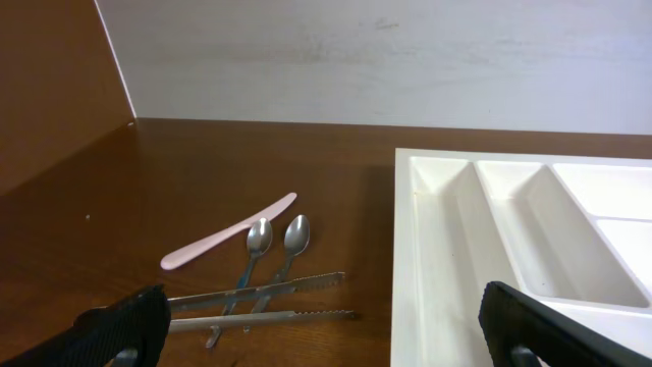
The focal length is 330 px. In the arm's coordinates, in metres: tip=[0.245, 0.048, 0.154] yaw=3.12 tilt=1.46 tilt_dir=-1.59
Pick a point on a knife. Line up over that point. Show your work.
Knife: pixel (177, 258)
Where the gripper would land: below the picture
Offset right in the picture ≈ -0.162 m
Offset up in the picture ≈ 0.188 m
Picture right, in the arm's axes = (cos(yaw), sin(yaw)) = (cos(3.12), sin(3.12)) = (-1.000, 0.022)
Picture up, in the arm's axes = (-sin(yaw), cos(yaw)) = (-0.022, -1.000)
Move = offset right × picture right + offset up × picture up = -0.162 × (-1.000, 0.022) + 0.188 × (-0.022, -1.000) = (0.158, -0.192) m
Goal = tip + move = (0.245, 0.048) + (0.158, -0.192) = (0.403, -0.144) m
Length of the move = √(0.158² + (-0.192)²) = 0.249 m
Lined up before the move (within 0.02 m)? 0.249 ≥ 0.02, so no
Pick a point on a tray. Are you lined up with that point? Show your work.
Tray: pixel (533, 222)
Where the gripper would land: below the picture
Offset right in the picture ≈ 0.230 m
Offset up in the picture ≈ 0.232 m
Picture right, in the arm's axes = (cos(yaw), sin(yaw)) = (cos(3.12), sin(3.12)) = (-1.000, 0.022)
Picture up, in the arm's axes = (-sin(yaw), cos(yaw)) = (-0.022, -1.000)
Move = offset right × picture right + offset up × picture up = 0.230 × (-1.000, 0.022) + 0.232 × (-0.022, -1.000) = (-0.235, -0.227) m
Goal = tip + move = (0.245, 0.048) + (-0.235, -0.227) = (0.010, -0.179) m
Length of the move = √((-0.235)² + (-0.227)²) = 0.327 m
Lined up (within 0.02 m)? 0.327 ≥ 0.02, so no
